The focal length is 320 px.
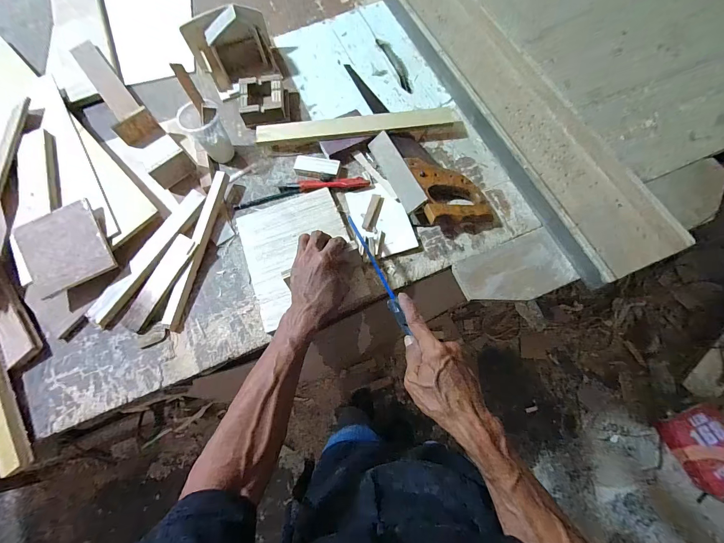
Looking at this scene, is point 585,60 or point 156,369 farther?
point 585,60

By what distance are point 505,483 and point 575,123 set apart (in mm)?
595

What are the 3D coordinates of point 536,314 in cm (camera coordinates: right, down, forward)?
(72.4, 17.9, 131.9)

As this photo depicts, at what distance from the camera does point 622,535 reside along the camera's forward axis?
108.8 cm

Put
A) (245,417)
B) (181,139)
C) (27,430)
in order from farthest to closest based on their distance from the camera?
1. (181,139)
2. (27,430)
3. (245,417)

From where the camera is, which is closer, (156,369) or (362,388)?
(156,369)

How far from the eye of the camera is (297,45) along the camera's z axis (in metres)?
0.739

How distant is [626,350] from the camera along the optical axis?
1.251 meters

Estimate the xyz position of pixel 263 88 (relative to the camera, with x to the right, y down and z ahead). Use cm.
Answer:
(-19.7, -36.8, 64.0)

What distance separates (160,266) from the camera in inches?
20.83

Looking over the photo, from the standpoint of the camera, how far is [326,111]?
0.658 meters

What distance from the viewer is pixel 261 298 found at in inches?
19.89

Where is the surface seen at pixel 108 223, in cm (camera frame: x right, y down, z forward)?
(-42.8, -8.2, 53.9)

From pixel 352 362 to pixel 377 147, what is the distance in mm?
908

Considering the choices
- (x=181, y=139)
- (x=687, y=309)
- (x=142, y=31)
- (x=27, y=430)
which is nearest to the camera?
(x=27, y=430)

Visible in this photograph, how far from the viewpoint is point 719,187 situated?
0.540m

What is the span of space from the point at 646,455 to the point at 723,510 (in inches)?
9.57

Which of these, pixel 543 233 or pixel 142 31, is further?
pixel 142 31

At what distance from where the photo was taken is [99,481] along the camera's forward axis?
1276 millimetres

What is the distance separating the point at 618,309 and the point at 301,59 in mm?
1453

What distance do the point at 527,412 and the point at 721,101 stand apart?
1.051 metres

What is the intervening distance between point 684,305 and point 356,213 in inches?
57.09

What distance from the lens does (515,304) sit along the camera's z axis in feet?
4.327
